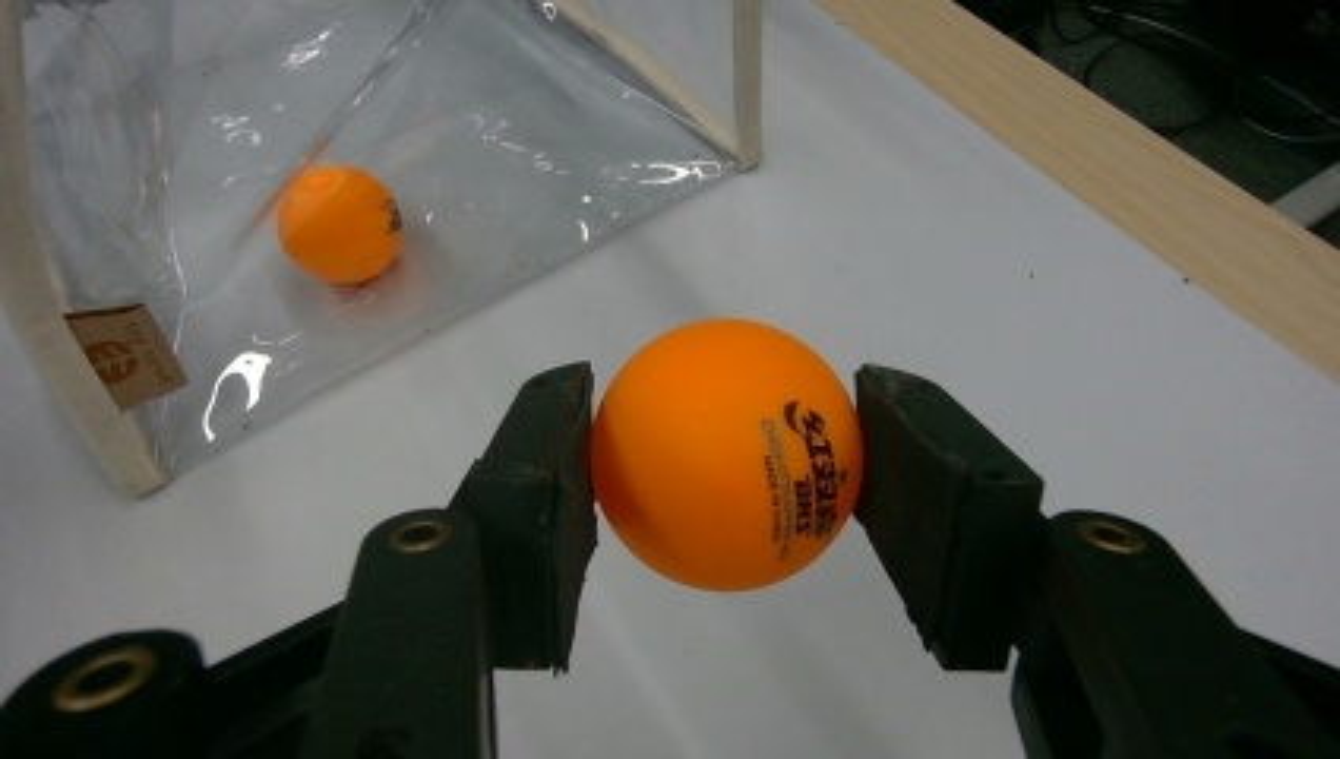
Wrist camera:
Operator: Which side edge of the image does the orange ping-pong ball at <336, 207> manage to be nearer to than the label tag at <118, 336>, left or right?
Options: left | right
Robot: right
Operator: Would cropping away the right half of the photo leave the orange ping-pong ball at <336, 207> in it?
Options: yes | no
Robot: yes
Operator: Tapping the label tag at <118, 336> on its left edge sends it which way, away from the centre or toward the centre of the image?
Options: away from the centre | toward the centre
Robot: toward the centre
